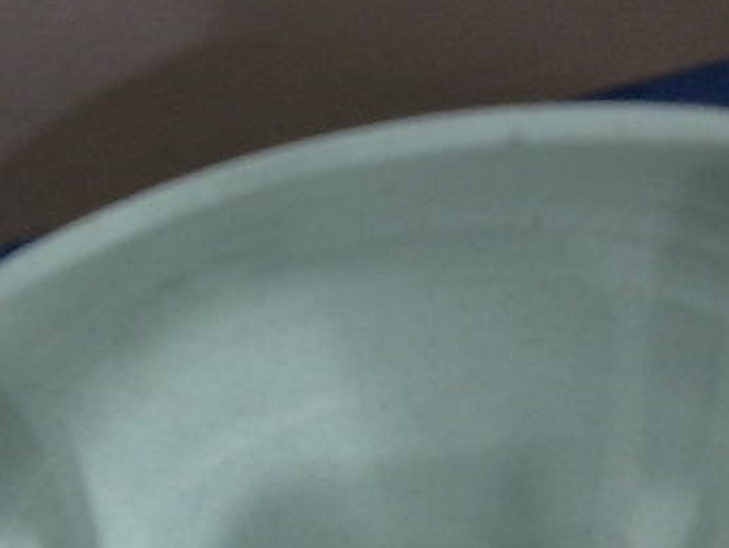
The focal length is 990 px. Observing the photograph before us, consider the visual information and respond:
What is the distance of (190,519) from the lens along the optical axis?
0.135 metres

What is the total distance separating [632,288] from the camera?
123 mm

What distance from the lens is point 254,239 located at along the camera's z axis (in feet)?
0.353

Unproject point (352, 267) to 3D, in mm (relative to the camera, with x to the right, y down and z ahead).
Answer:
(-1, -1, 116)

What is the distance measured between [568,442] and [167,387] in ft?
0.181

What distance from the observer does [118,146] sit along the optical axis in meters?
0.108

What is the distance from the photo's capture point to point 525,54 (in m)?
0.109

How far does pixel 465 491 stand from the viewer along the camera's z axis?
0.455ft

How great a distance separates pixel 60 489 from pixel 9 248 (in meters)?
0.035

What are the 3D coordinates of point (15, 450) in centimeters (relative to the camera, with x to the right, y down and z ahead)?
(-4.4, 2.3, 12.3)

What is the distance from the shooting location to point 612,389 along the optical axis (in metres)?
0.132

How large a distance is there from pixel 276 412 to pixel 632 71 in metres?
0.059

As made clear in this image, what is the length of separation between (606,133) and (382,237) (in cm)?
3.4

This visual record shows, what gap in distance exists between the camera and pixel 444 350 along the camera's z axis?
0.411ft

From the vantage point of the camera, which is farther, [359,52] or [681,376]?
[681,376]

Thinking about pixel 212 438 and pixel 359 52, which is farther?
pixel 212 438

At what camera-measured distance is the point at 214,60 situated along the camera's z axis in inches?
4.13

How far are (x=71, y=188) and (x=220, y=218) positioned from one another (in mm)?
24

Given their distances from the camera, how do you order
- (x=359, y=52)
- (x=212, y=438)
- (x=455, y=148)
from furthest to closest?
(x=212, y=438) > (x=359, y=52) > (x=455, y=148)

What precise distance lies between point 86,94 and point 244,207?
25 mm

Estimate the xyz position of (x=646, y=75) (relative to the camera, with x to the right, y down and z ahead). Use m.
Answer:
(0.031, -0.022, 0.112)

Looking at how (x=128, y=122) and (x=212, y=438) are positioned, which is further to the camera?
(x=212, y=438)

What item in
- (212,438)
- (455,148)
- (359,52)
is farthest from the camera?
(212,438)
